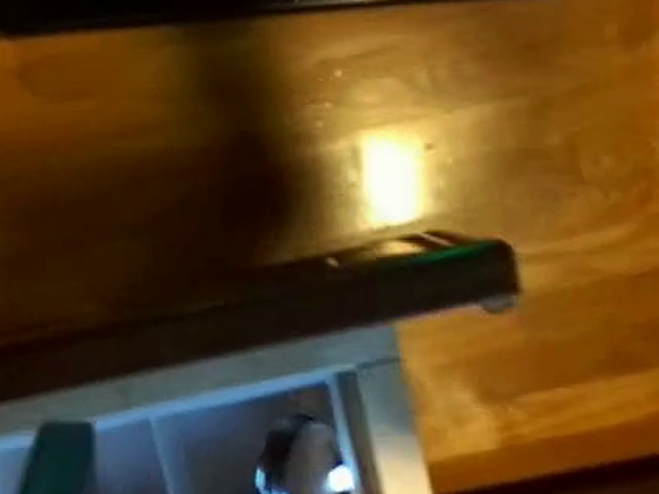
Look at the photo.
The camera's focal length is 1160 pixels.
Camera-to-spot at column 448, row 67 range?
Roughly 125cm.
Report the point-to-point distance between the spot at column 534, row 353 and the spot at column 532, row 172.
Roughly 19cm.
Find the depth of the spot at column 507, row 378.
Roughly 125cm.
the spot at column 513, row 272 or the spot at column 459, row 393 nearer to camera
The spot at column 513, row 272.
Looking at this photo, what's the depth of the spot at column 532, row 172?
Roughly 125cm.
Are the camera and the spot at column 534, row 353 less than 60cm apart? Yes or no?
No.
what's the real distance the spot at column 507, row 378 to the spot at column 448, row 67
Roughly 33cm.
